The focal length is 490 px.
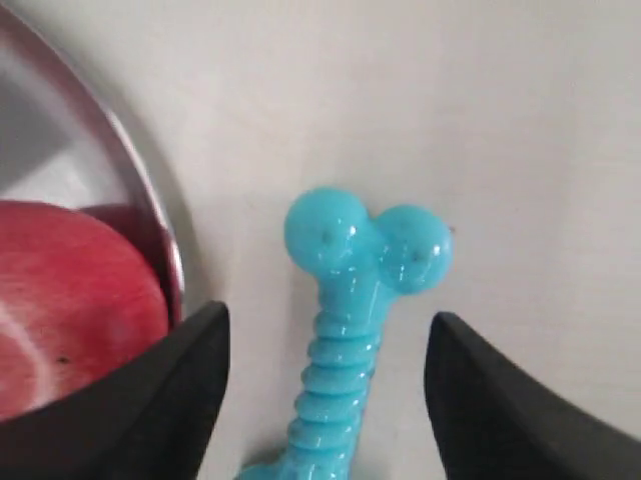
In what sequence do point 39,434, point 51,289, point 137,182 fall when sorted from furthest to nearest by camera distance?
point 137,182 → point 51,289 → point 39,434

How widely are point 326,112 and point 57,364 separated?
0.114 m

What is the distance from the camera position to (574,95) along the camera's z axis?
0.179 metres

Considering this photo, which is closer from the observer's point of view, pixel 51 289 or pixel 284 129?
pixel 51 289

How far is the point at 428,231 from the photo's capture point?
16.5cm

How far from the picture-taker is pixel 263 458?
0.624 ft

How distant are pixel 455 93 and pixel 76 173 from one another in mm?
135

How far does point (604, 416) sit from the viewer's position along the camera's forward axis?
0.197 meters

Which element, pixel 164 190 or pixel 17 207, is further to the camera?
pixel 164 190

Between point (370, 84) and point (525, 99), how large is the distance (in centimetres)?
5.6

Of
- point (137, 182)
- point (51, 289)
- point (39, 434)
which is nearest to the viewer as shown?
point (39, 434)

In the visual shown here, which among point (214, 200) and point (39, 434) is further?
point (214, 200)

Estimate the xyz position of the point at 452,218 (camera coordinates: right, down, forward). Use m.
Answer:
(0.050, -0.001, 0.184)

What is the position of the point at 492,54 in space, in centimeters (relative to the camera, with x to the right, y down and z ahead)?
(6.1, -5.9, 17.6)

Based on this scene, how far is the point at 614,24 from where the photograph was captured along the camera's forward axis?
175 mm

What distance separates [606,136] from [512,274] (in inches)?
2.39

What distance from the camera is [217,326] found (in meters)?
0.108

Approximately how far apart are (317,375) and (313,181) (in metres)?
0.068

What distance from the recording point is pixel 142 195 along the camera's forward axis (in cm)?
16.7

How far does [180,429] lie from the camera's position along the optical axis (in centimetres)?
6.4

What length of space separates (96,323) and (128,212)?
0.181ft

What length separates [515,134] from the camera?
0.593 ft

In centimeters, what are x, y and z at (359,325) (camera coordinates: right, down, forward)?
(1.3, 3.5, 16.6)
